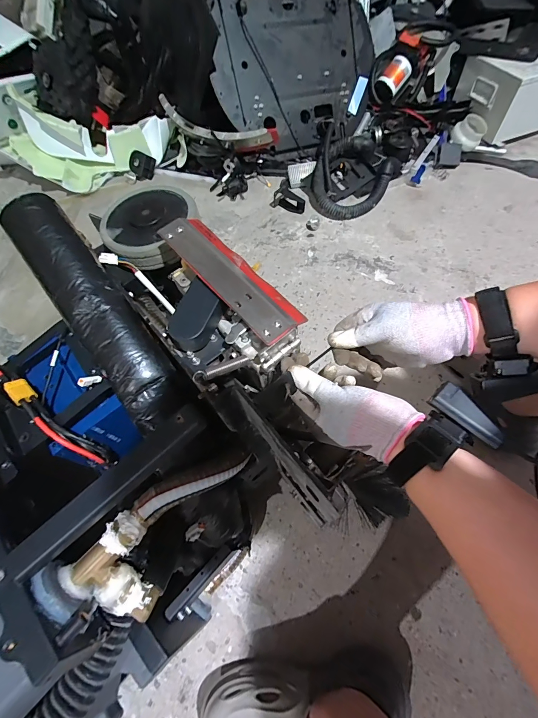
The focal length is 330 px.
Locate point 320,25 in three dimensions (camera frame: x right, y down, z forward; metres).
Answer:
(0.147, -0.958, 0.947)

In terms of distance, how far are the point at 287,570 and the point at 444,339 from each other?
502mm

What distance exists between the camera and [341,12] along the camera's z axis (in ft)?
3.10

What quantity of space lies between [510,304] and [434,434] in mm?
147

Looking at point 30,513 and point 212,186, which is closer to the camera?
point 30,513

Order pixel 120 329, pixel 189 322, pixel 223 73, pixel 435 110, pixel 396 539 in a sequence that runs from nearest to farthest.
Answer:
pixel 120 329 → pixel 189 322 → pixel 396 539 → pixel 223 73 → pixel 435 110

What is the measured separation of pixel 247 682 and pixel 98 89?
5.183ft

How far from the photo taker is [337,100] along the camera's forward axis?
1049mm

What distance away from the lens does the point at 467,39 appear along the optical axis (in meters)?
1.00

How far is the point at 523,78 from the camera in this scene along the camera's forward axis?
3.082 feet

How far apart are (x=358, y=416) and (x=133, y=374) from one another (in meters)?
0.24

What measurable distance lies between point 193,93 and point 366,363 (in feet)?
3.49

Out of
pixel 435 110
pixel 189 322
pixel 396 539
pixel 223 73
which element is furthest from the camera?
pixel 435 110

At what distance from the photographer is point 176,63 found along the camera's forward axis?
986mm

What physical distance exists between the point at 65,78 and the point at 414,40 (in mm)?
1031

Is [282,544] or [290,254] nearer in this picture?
[282,544]

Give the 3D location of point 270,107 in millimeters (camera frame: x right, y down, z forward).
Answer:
(6, -758, 997)

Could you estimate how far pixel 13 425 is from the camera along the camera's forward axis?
0.39 meters

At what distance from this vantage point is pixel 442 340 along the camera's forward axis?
13.40 inches

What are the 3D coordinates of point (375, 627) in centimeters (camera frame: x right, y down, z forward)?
(17.7, 44.9, 55.0)

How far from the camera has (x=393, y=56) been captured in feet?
3.30

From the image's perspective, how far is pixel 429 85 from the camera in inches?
42.31

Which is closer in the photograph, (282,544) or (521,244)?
(282,544)
